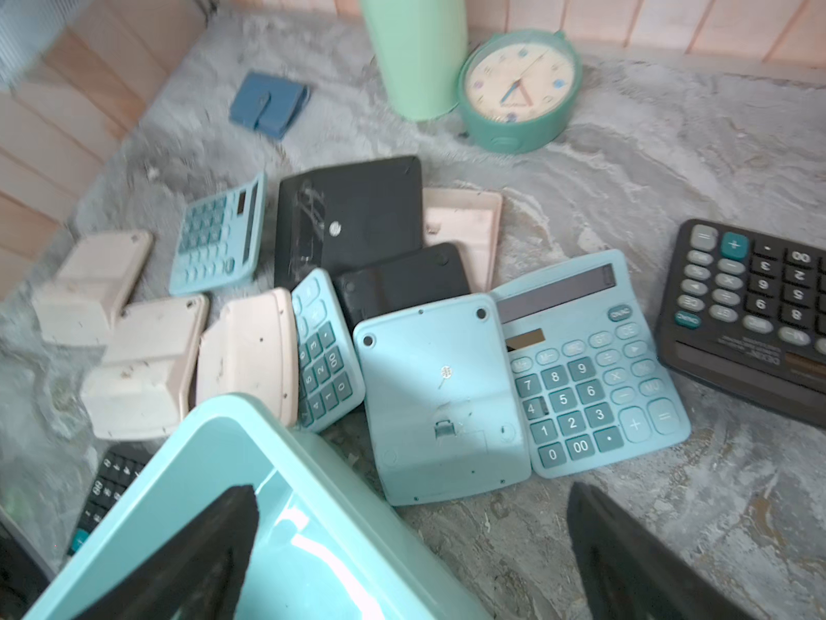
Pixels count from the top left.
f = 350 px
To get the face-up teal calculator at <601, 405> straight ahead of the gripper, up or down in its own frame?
Go down.

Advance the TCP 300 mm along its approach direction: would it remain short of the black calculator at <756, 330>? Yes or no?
No

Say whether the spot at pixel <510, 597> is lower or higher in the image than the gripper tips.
The spot at pixel <510, 597> is lower in the image.

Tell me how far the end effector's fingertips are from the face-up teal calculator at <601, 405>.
My estimate: 22.9 cm.

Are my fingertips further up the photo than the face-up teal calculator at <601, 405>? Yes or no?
No.

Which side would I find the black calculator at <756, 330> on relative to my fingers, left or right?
The answer is right.

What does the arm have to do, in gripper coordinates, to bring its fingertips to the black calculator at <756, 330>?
Shift 25.2 cm right, 4.2 cm down and 16.1 cm forward.

